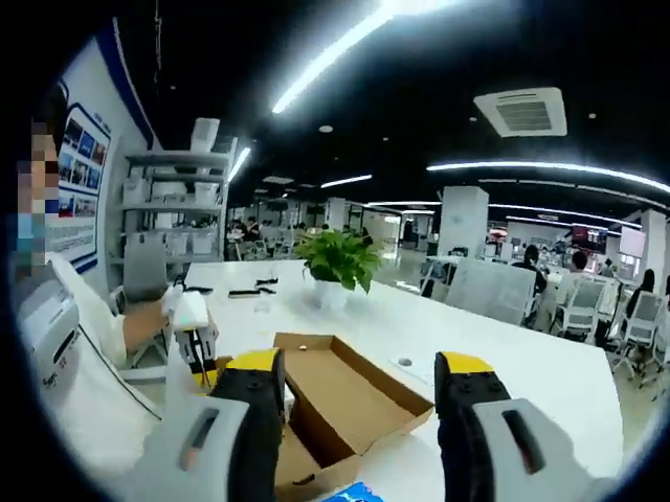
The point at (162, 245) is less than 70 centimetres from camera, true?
no
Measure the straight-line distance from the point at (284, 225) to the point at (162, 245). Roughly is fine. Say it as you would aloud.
four hundred one centimetres
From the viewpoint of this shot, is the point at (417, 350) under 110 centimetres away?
yes
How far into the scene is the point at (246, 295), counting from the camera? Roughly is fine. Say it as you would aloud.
ninety-four centimetres
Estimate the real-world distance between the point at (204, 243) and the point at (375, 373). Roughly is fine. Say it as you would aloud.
two hundred fifty centimetres
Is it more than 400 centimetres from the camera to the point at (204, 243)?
no
